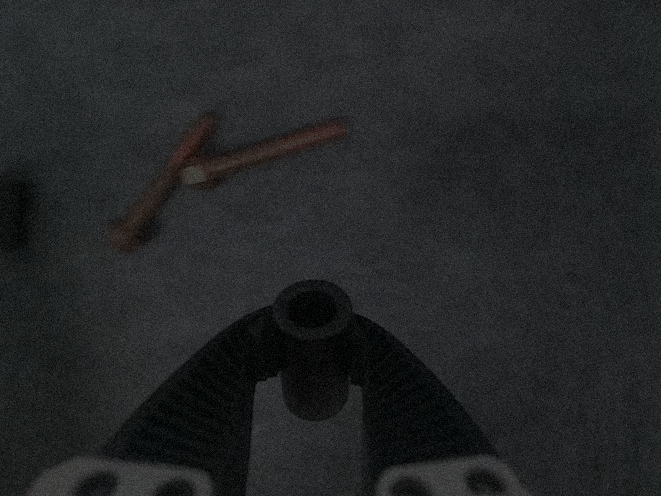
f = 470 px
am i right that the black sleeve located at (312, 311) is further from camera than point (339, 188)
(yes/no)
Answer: no
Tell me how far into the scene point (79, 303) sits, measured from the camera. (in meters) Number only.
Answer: 0.242
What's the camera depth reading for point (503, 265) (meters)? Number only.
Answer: 0.217
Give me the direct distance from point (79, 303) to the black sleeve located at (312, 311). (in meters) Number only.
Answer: 0.168
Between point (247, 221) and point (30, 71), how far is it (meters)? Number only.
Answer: 0.132
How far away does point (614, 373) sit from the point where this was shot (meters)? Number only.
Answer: 0.216
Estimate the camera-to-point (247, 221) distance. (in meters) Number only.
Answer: 0.229
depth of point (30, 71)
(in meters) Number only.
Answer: 0.234
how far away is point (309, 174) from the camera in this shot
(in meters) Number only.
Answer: 0.224
